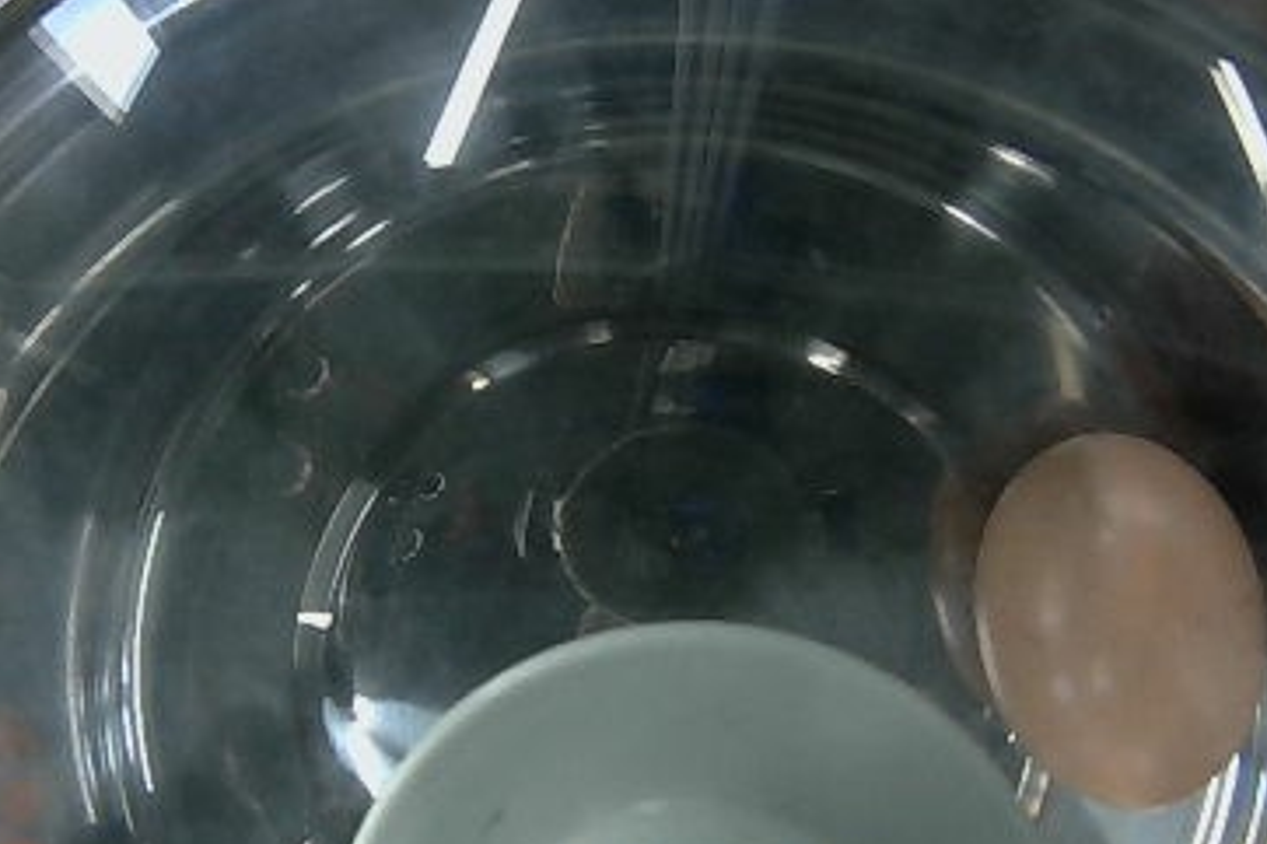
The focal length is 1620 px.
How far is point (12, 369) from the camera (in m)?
0.20
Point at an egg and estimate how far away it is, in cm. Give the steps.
Location: (1121, 600)
Edge pixels: (1120, 436), (1120, 803)
Apparent size = 803 − 436 = 367 px
Real size ≈ 5.6 cm
Depth = focal length × real size ÷ apparent size = 1620 × 5.6 ÷ 367 = 24.7 cm
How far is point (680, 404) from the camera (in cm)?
27.0
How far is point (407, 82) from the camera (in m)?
0.21
